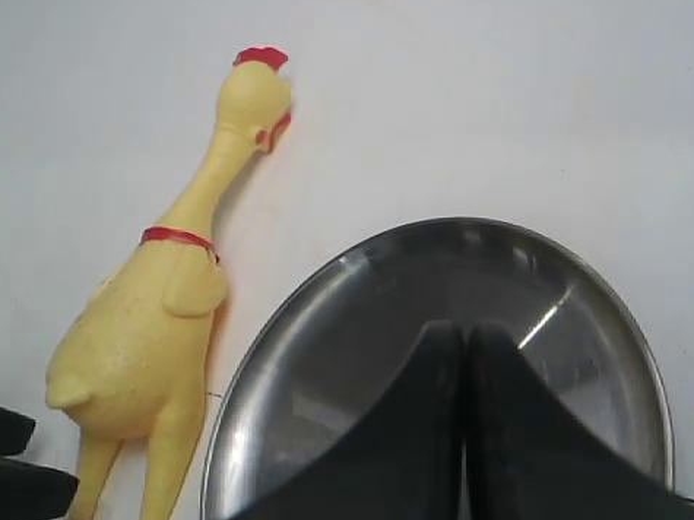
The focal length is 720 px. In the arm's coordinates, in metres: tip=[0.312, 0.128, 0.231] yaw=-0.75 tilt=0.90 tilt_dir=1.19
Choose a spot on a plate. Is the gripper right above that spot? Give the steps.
Plate: at (427, 275)
Spot straight below the gripper: (673, 518)
Gap right in the image: about -0.128 m
Gap up in the image: about 0.138 m
Image right, in the arm's axes = (cos(yaw), sin(yaw)) = (cos(-0.75), sin(-0.75)) = (0.732, -0.682)
Image up, in the arm's axes = (-sin(yaw), cos(yaw)) = (0.682, 0.732)
Move = gap right * image right + gap up * image up = -0.128 * (0.732, -0.682) + 0.138 * (0.682, 0.732) = (0.000, 0.188) m
Goal = tip + move = (0.312, 0.128) + (0.000, 0.188) = (0.312, 0.316) m
Distance to move = sqrt(0.000^2 + 0.188^2) = 0.188 m
Lined up (within 0.02 m)? 0.188 >= 0.02, so no
